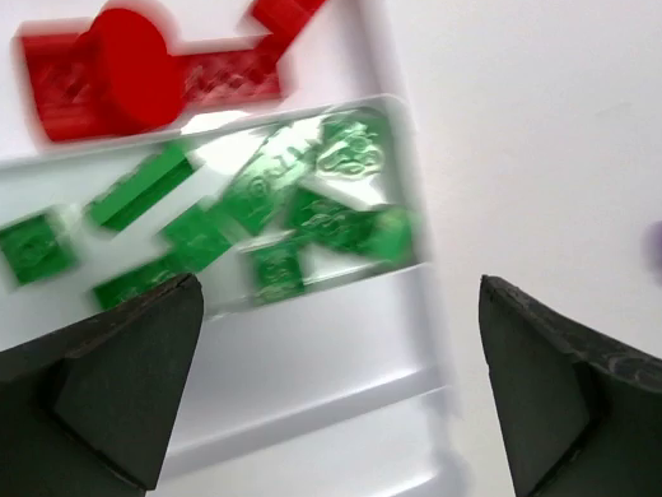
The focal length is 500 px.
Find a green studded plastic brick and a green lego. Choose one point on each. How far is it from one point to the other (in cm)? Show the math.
Green studded plastic brick: at (36, 247), depth ~ 25.3 cm
Green lego: at (140, 279), depth ~ 27.0 cm
Offset across the image ~ 5.0 cm
Depth offset = 27.0 - 25.3 = 1.7 cm
Straight-line distance = sqrt(offset across the image**2 + depth offset**2) = sqrt(5.0**2 + 1.7**2) = 5.3 cm
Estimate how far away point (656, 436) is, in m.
0.060
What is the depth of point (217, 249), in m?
0.282
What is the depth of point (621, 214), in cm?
39.5
